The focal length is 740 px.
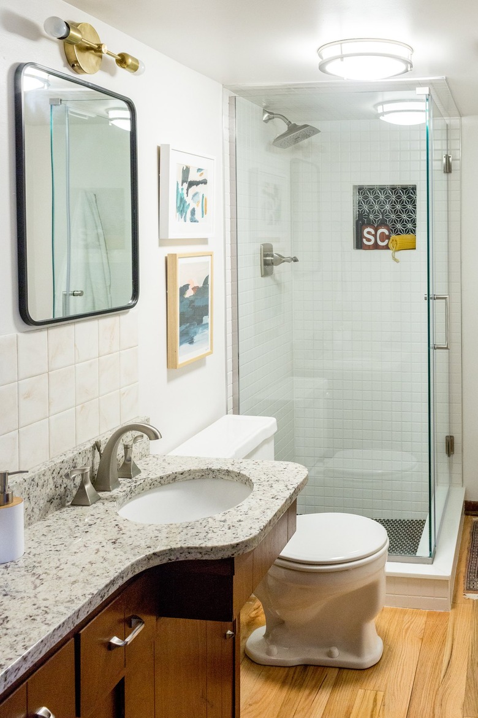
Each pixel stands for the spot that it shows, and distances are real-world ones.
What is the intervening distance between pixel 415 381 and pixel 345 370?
0.99 ft

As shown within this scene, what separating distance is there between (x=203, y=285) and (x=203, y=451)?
0.69 metres

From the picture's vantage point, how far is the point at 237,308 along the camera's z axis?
331cm

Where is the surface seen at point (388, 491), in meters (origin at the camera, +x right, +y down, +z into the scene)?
(0.64, 0.57, 3.19)

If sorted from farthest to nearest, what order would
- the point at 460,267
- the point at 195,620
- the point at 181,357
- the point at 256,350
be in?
the point at 460,267
the point at 256,350
the point at 181,357
the point at 195,620

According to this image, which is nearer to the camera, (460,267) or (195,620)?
(195,620)

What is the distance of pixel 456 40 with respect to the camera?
2.41 m

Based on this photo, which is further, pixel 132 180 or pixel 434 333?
pixel 434 333

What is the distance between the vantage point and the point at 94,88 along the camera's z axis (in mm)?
2033

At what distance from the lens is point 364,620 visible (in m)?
2.56

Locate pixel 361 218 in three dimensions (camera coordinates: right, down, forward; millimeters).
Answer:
(508, -582, 3066)

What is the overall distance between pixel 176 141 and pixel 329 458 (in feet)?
4.89

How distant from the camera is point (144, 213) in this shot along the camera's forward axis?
8.05ft

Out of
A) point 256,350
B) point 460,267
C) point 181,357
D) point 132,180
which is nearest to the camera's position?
point 132,180

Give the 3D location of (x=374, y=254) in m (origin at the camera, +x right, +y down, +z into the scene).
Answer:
(0.56, -0.43, 3.07)

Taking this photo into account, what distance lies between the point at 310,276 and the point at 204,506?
1383 mm

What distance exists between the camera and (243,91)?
317 centimetres

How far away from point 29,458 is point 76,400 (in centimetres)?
25

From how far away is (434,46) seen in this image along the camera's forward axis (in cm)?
249

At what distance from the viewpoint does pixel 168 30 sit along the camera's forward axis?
89.5 inches

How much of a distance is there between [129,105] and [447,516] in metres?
2.51

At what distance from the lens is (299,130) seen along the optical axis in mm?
3084

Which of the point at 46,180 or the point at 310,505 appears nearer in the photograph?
the point at 46,180
